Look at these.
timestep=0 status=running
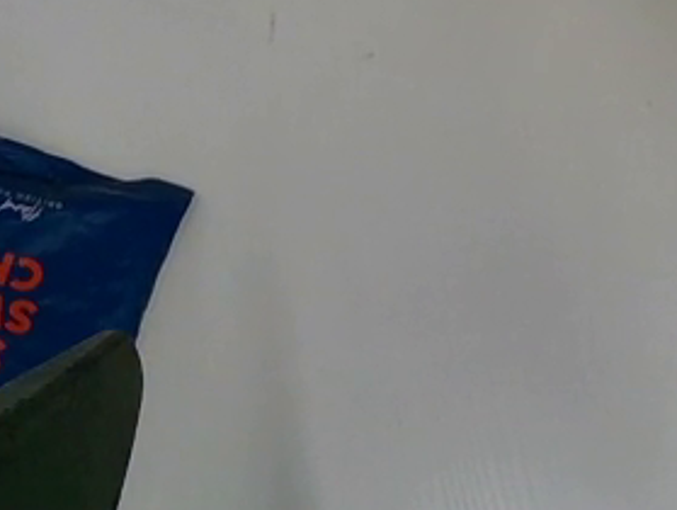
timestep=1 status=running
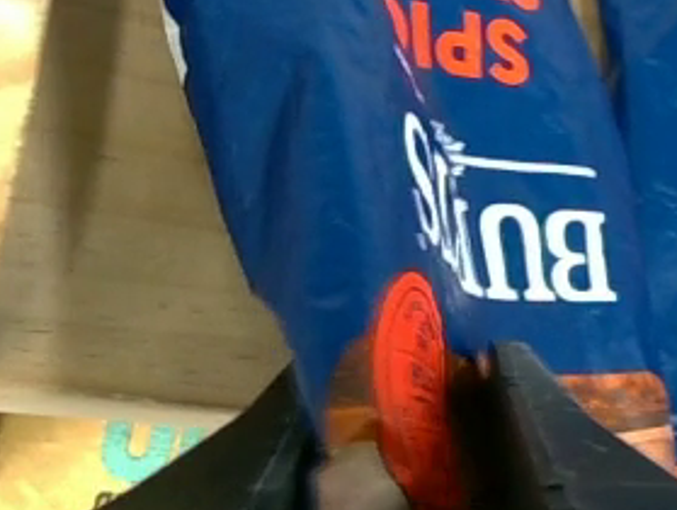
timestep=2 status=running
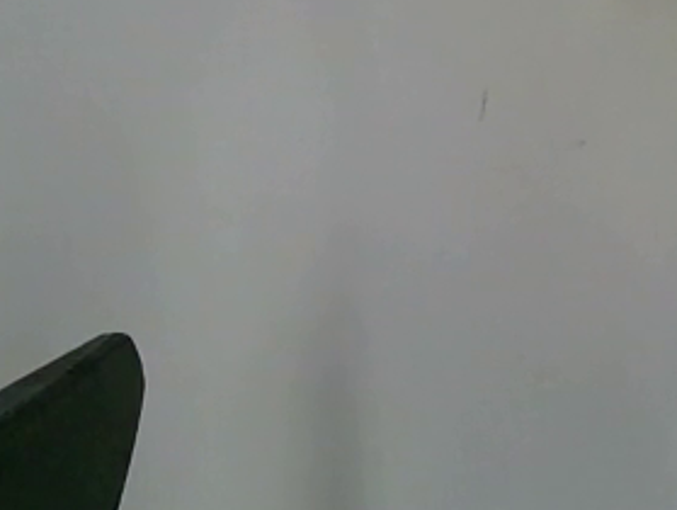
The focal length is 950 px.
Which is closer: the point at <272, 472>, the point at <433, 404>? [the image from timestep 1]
The point at <272, 472>.
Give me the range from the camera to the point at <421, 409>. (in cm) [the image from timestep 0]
39.0 centimetres.
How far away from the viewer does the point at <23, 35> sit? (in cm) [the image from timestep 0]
43.1 centimetres.
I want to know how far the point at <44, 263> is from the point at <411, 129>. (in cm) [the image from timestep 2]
16.3 centimetres.
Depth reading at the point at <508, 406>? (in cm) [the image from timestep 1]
11.5 centimetres.
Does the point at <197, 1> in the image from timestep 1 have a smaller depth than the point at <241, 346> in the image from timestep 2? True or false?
True.
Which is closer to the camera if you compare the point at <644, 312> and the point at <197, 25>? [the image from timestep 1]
The point at <197, 25>.
